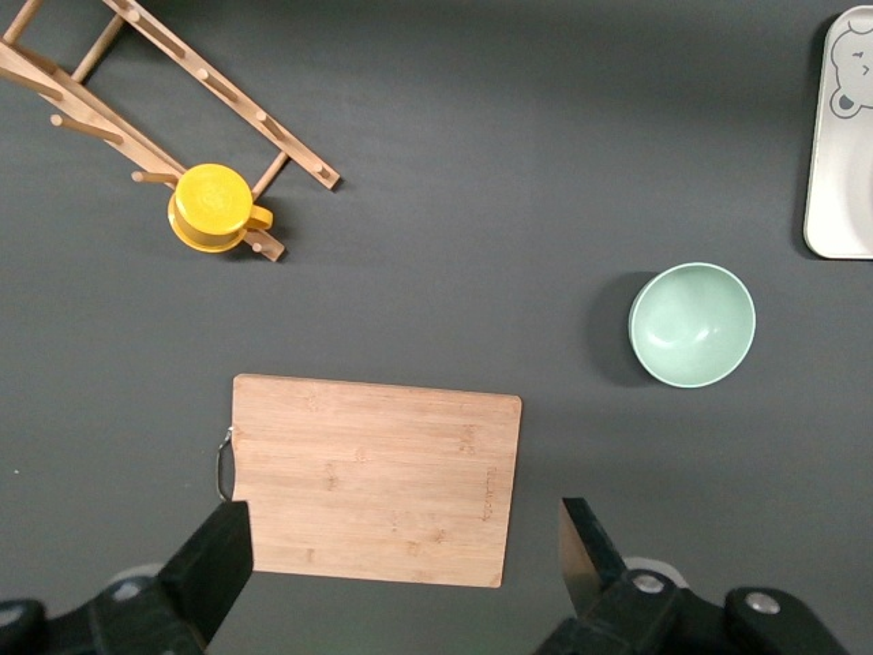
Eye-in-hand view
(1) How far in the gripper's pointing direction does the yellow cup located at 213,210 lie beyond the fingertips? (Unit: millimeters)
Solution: Around 333 mm to go.
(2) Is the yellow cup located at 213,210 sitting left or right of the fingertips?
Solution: Left, I think.
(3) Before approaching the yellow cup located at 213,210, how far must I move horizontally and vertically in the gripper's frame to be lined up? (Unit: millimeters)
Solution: Move the gripper 199 mm left and 146 mm up.
